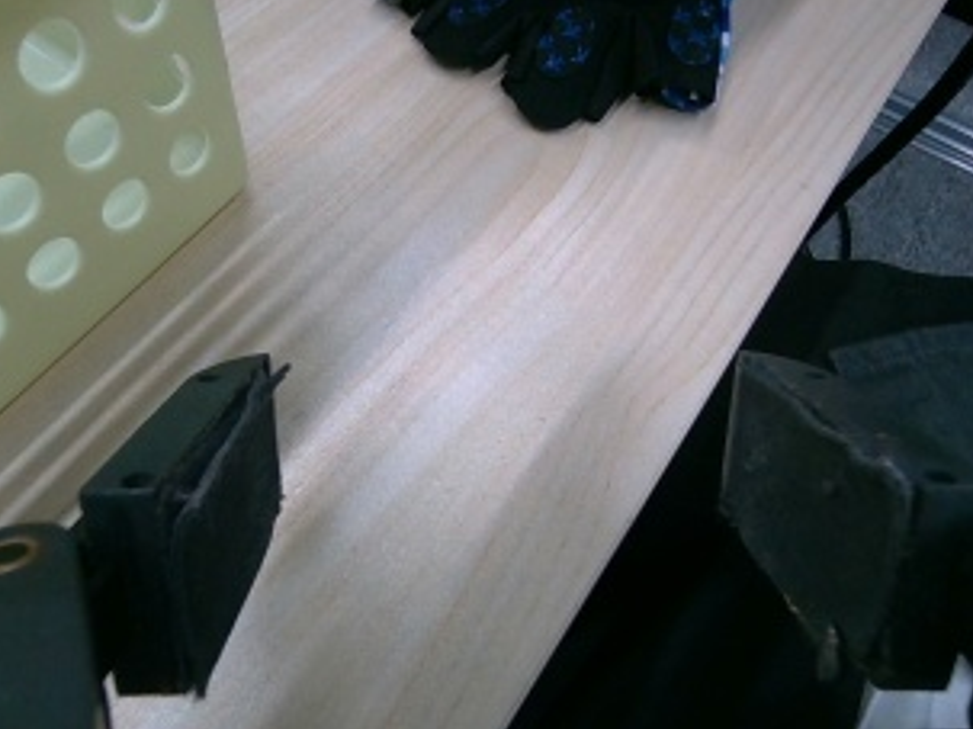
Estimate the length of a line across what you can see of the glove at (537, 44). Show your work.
Physical size ~ 7.0 cm
Endpoints: (425, 44), (727, 44)
Apparent size = 727 - 425 = 302 px
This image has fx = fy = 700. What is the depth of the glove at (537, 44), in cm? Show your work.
Distance from the camera = focal length * physical size / apparent size = 700 * 7.0 / 302 = 16.2 cm
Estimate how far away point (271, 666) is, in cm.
10.6
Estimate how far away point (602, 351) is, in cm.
13.5
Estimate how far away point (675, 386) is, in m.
0.133
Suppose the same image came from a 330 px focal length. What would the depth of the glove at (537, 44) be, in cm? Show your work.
Distance from the camera = focal length * physical size / apparent size = 330 * 7.0 / 302 = 7.6 cm
